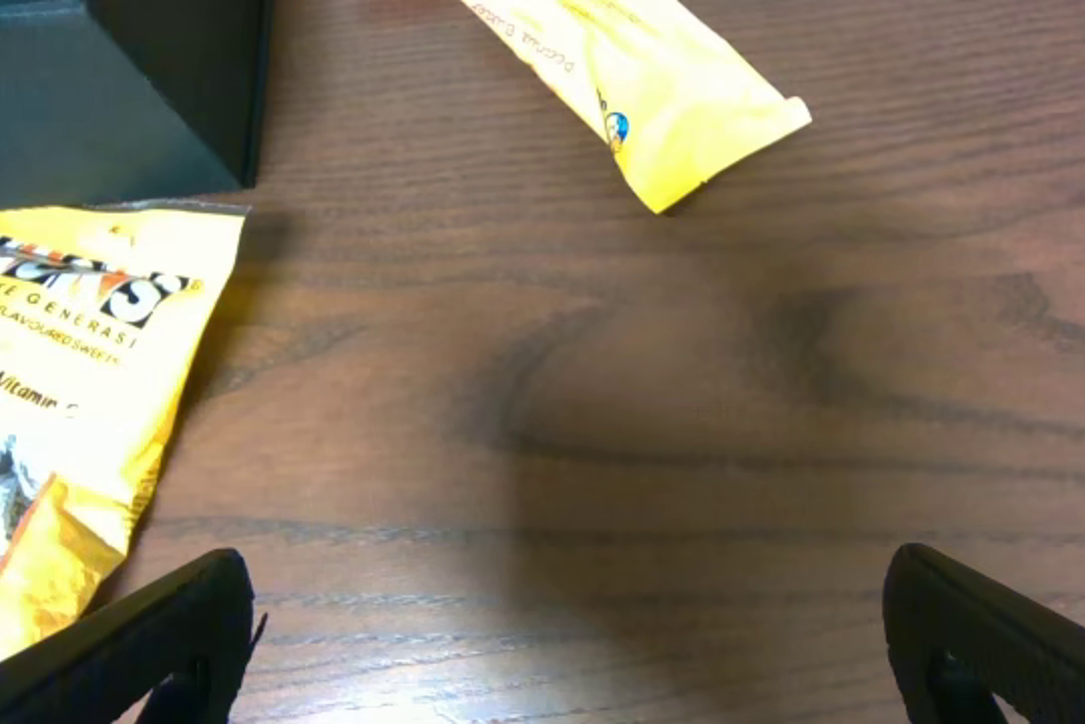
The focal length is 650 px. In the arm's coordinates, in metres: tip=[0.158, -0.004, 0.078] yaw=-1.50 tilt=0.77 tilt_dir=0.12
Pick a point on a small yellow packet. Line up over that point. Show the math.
Small yellow packet: pixel (645, 91)
Where the gripper would land: (572, 595)
Error right in the image ≈ 0.023 m
Error up in the image ≈ 0.145 m
Image right, in the arm's axes = (cos(yaw), sin(yaw)) = (cos(-1.50), sin(-1.50)) = (0.071, -0.997)
Image up, in the arm's axes = (-sin(yaw), cos(yaw)) = (0.997, 0.071)
Move = error right * image right + error up * image up = 0.023 * (0.071, -0.997) + 0.145 * (0.997, 0.071) = (0.146, -0.013) m
Target = tip + move = (0.158, -0.004) + (0.146, -0.013) = (0.304, -0.017) m
Length of the move = sqrt(0.146^2 + (-0.013)^2) = 0.147 m
Already lined up (within 0.02 m)? 0.147 >= 0.02, so no
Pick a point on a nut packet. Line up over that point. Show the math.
Nut packet: pixel (41, 403)
Where the gripper would land: (572, 595)
Error right in the image ≈ -0.143 m
Error up in the image ≈ 0.046 m
Image right, in the arm's axes = (cos(yaw), sin(yaw)) = (cos(-1.50), sin(-1.50)) = (0.071, -0.997)
Image up, in the arm's axes = (-sin(yaw), cos(yaw)) = (0.997, 0.071)
Move = error right * image right + error up * image up = -0.143 * (0.071, -0.997) + 0.046 * (0.997, 0.071) = (0.036, 0.146) m
Target = tip + move = (0.158, -0.004) + (0.036, 0.146) = (0.194, 0.142) m
Length of the move = sqrt(0.036^2 + 0.146^2) = 0.150 m
Already lined up (within 0.02 m)? 0.150 >= 0.02, so no
